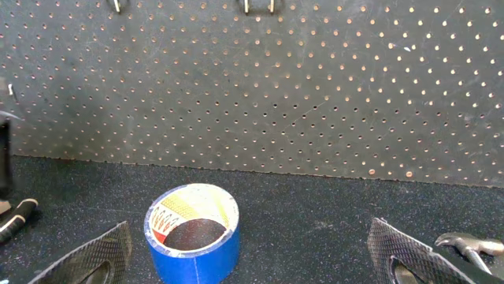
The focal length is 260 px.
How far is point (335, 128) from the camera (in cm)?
34.2
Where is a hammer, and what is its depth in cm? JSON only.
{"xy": [468, 244], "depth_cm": 25.8}
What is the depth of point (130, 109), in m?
0.366
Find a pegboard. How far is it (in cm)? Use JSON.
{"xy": [331, 87], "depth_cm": 31.9}
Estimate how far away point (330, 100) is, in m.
0.326
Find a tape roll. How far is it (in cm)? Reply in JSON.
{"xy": [191, 228], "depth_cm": 29.3}
